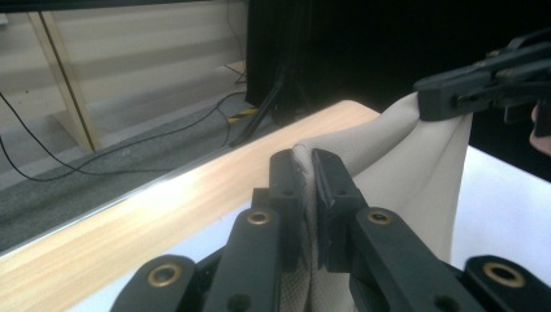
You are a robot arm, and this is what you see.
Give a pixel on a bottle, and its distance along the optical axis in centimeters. Bottle not visible
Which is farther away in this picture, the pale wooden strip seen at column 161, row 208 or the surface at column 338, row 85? surface at column 338, row 85
